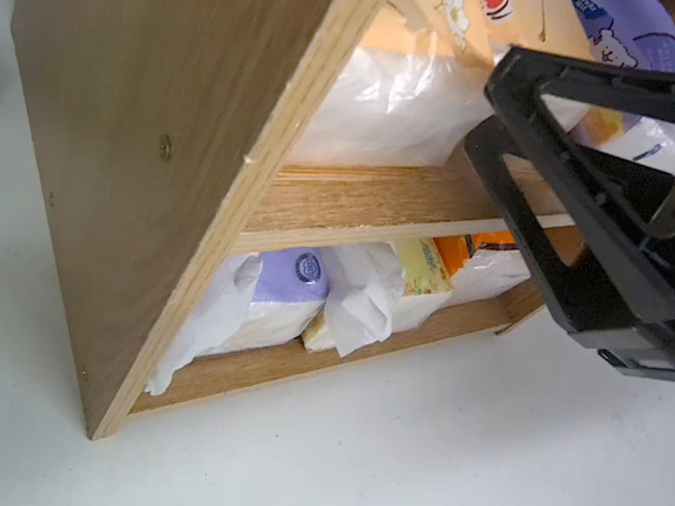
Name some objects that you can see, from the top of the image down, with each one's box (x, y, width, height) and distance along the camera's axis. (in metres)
1. wooden shelf: [235, 156, 336, 95]; 0.191 m
2. purple tissue pack: [252, 248, 76, 56]; 0.296 m
3. wooden shelf: [131, 288, 389, 126]; 0.313 m

